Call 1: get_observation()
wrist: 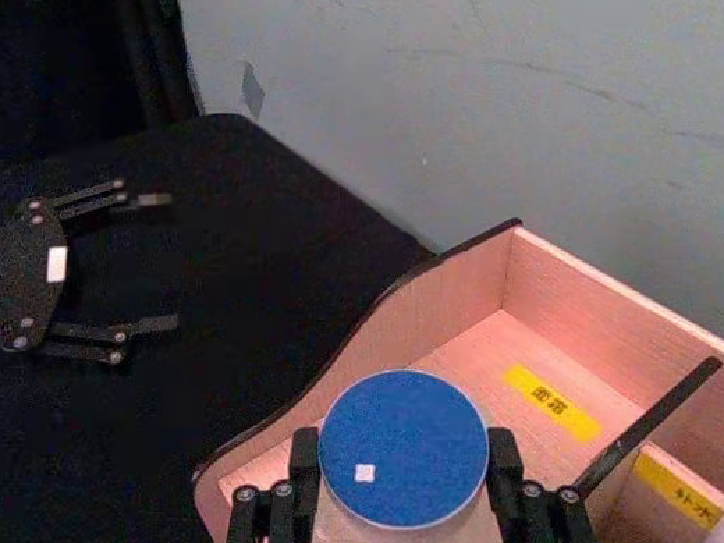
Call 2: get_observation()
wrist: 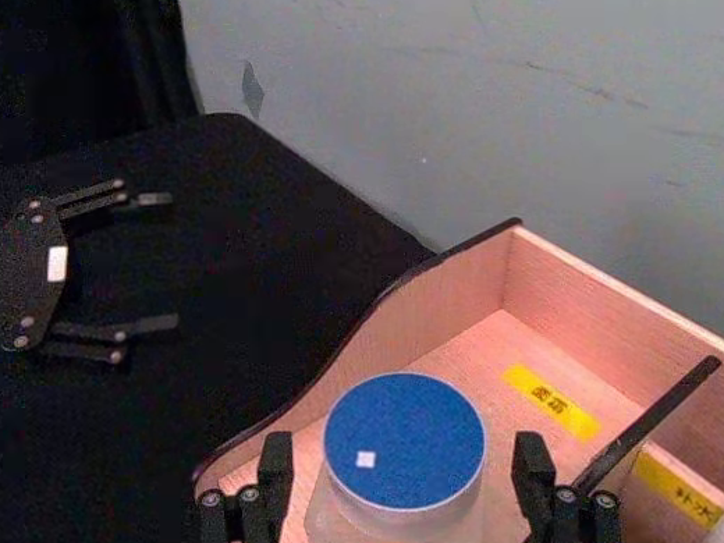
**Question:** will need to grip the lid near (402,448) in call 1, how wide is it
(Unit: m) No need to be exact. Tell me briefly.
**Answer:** 0.04 m

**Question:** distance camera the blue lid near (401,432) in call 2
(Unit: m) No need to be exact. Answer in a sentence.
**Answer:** It's roughly 0.17 m from the lens.

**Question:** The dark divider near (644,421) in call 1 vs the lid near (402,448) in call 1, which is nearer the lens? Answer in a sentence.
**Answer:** The lid is nearer.

